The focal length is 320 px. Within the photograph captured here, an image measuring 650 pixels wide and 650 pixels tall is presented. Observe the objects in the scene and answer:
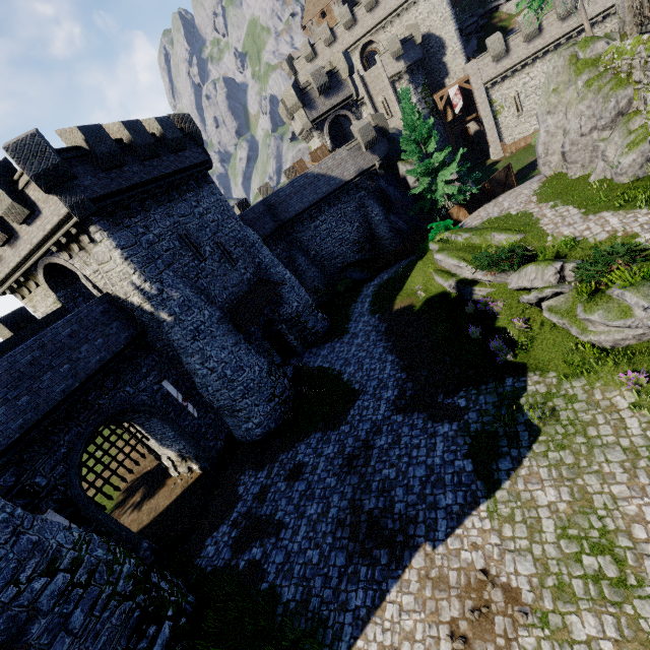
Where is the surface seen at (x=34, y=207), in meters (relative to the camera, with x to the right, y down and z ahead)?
(-12.66, -5.10, 14.14)

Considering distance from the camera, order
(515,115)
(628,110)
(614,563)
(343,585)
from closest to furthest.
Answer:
(614,563)
(343,585)
(628,110)
(515,115)

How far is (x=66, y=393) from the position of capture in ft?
45.7

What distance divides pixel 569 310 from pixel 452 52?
144 feet

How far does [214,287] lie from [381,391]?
36.9ft

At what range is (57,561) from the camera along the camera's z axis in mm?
9875

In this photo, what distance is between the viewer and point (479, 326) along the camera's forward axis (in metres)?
16.0

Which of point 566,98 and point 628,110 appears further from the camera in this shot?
point 566,98

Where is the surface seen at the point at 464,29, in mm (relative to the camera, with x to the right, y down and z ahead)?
(24452, -51660, 56906)

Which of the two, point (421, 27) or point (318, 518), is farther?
point (421, 27)

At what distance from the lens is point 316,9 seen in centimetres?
4850

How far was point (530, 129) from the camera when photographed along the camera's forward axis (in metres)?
37.8

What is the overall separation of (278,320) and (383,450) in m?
12.8

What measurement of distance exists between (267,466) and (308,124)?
1167 inches

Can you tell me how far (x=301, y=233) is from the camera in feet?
99.1

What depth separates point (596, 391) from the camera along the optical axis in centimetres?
1047

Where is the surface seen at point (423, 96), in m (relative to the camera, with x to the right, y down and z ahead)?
(12.35, -28.72, 40.94)

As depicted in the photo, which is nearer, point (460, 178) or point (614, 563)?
point (614, 563)

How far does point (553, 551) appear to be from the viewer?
26.3 feet

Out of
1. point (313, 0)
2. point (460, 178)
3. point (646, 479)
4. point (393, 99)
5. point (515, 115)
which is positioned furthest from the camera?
point (313, 0)

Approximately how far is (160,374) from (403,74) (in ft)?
142

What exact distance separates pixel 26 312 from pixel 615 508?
2518cm

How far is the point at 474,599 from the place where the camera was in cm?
806
